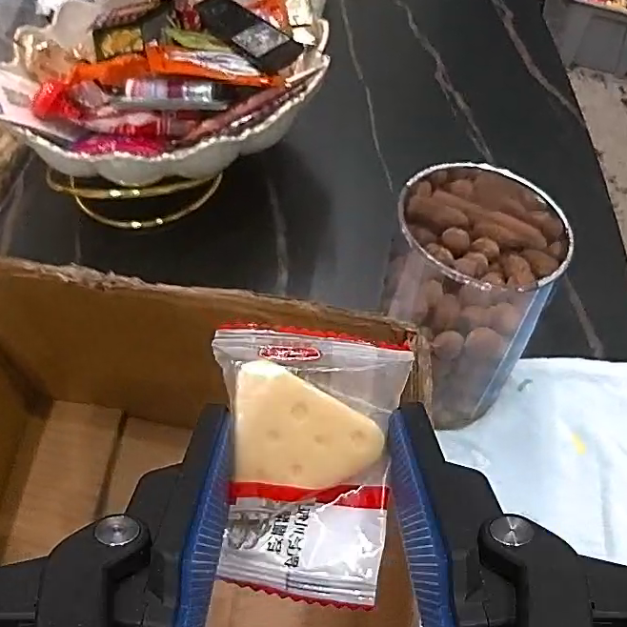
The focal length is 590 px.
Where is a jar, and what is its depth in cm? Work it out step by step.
Pixel: (480, 252)
Edges: (389, 254), (532, 330)
Apparent size = sqrt((532 - 389)**2 + (330 - 254)**2) = 162 px
Physical size ~ 8.6 cm
Depth = focal length * physical size / apparent size = 590 * 8.6 / 162 = 31.3 cm
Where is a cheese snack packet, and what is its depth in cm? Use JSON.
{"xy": [311, 398], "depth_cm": 11.5}
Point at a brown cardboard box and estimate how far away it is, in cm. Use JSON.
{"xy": [72, 381], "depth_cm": 32.3}
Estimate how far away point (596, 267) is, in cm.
46.3
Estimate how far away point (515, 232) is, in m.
0.312
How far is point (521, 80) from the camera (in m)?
0.643
